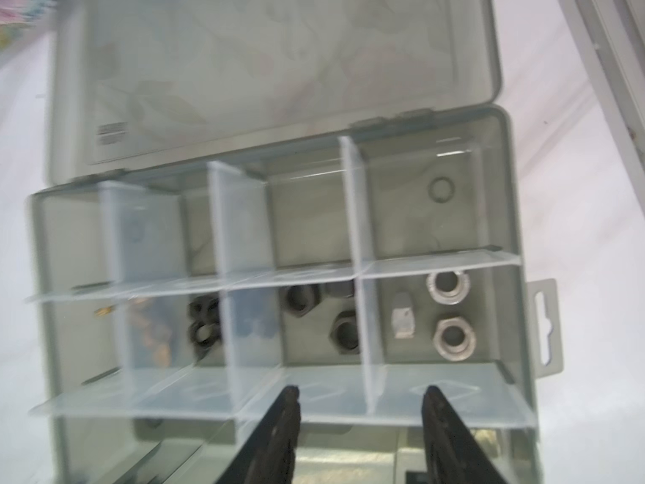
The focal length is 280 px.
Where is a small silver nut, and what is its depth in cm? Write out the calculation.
Position in the image: (454, 337)
Endpoints: (433, 342), (476, 336)
Span in the image = sqrt((476 - 433)**2 + (342 - 336)**2) = 43 px
Actual span ~ 2.5 cm
Distance = focal length * actual span / span in the image = 280 * 2.5 / 43 = 16.3 cm
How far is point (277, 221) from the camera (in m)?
0.203
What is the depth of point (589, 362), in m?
0.168
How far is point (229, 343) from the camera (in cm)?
15.5
